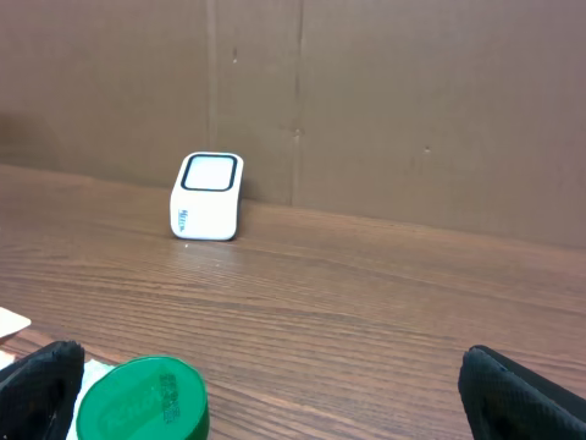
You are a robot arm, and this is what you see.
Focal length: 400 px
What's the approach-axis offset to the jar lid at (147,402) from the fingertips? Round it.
Something like 8 cm.
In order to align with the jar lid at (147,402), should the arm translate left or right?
Left!
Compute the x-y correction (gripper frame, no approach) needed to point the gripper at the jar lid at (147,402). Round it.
The gripper should go 7 cm to the left and 10 cm down.
